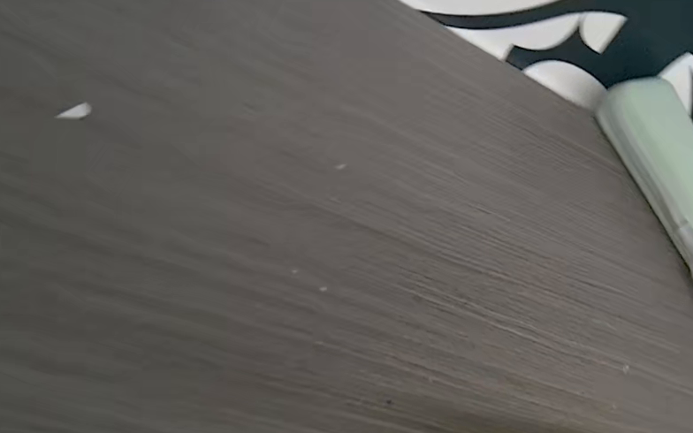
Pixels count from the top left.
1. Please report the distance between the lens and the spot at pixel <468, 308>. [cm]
32.5 cm
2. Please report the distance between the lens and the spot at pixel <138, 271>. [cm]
28.8 cm
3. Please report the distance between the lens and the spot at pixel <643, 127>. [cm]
41.9 cm
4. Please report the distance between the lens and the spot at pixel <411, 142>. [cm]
38.2 cm
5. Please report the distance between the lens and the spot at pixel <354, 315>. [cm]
30.4 cm
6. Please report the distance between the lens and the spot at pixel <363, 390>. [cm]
28.4 cm
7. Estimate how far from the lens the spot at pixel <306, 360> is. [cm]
28.5 cm
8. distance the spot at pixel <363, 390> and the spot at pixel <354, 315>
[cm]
3.6 cm
